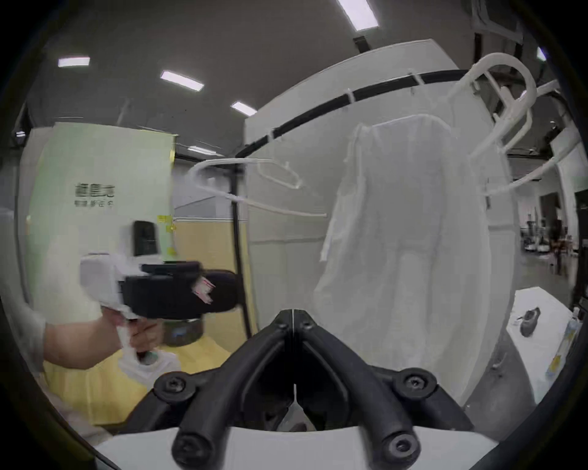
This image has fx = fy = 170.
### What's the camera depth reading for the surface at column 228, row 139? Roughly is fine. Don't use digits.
Five hundred eighty-nine centimetres.

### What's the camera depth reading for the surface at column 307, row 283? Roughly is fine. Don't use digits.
Seventy centimetres.

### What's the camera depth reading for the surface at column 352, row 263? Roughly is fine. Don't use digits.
Fifty-eight centimetres.

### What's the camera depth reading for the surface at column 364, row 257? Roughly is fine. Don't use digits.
Fifty-five centimetres.

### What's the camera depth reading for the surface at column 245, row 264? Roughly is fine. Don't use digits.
One hundred forty-eight centimetres.

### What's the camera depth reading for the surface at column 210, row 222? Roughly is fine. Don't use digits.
One hundred twenty-eight centimetres.

